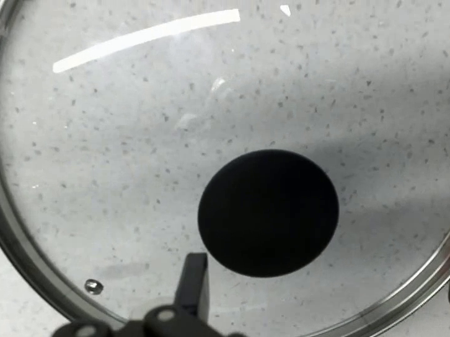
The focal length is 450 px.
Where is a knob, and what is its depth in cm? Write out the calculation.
Location: (268, 214)
Opposite edges: (198, 213), (338, 213)
Size in pixels = 338 - 198 = 140 px
True size ≈ 5.7 cm
Depth = focal length * true size / size in pixels = 450 * 5.7 / 140 = 18.3 cm
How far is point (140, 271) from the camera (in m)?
0.269
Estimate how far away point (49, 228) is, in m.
0.251
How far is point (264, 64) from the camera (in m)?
0.220
